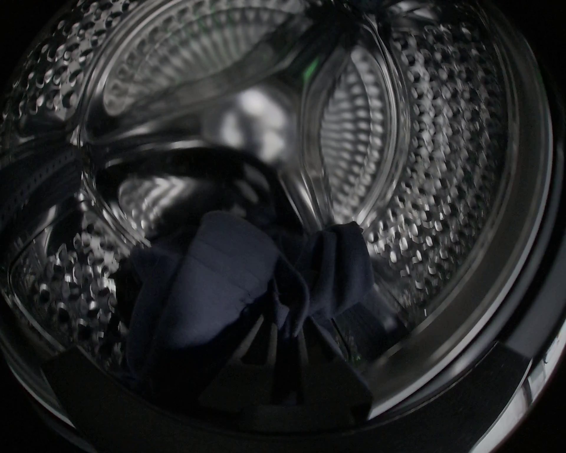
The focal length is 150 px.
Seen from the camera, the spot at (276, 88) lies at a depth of 12.2 centimeters.
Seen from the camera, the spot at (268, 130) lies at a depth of 14.7 centimeters.
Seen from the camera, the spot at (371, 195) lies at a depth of 26.1 centimeters.
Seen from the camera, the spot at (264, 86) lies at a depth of 11.9 centimeters.
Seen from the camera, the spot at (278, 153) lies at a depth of 16.3 centimeters.
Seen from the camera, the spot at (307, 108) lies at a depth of 13.9 centimeters.
